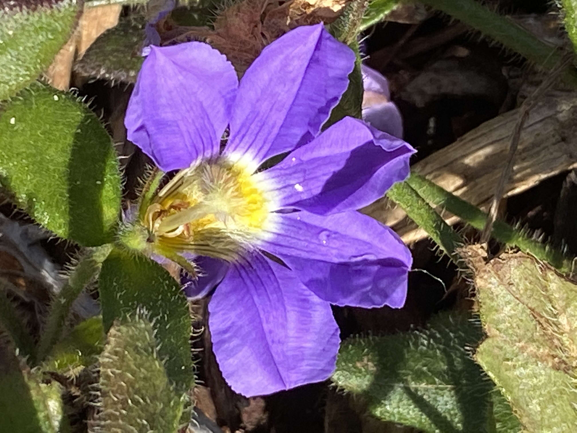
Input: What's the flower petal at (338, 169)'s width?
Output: around 0.6 cm
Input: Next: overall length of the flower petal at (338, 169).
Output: around 1.1 cm
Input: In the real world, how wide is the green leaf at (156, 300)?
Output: around 0.6 cm
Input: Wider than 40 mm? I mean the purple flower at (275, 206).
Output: no
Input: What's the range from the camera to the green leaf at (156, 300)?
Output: around 9.5 cm
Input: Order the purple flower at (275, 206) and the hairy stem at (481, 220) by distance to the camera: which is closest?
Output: the purple flower
